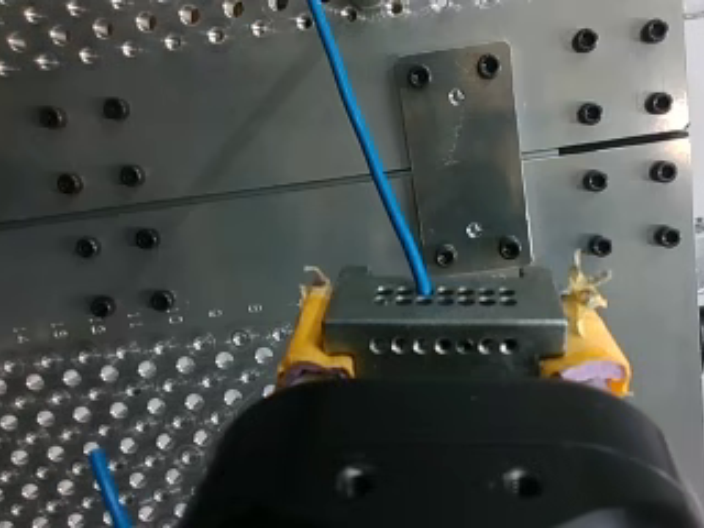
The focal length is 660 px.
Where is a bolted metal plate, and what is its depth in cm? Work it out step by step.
Pixel: (465, 155)
Opposite edges: (452, 52), (483, 269)
Span in the image = sqrt((483 - 452)^2 + (269 - 52)^2) = 219 px
Actual span ≈ 9.8 cm
Distance = focal length * actual span / span in the image = 660 * 9.8 / 219 = 29.5 cm
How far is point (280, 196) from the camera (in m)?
0.312
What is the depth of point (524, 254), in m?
0.310
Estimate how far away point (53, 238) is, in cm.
32.1
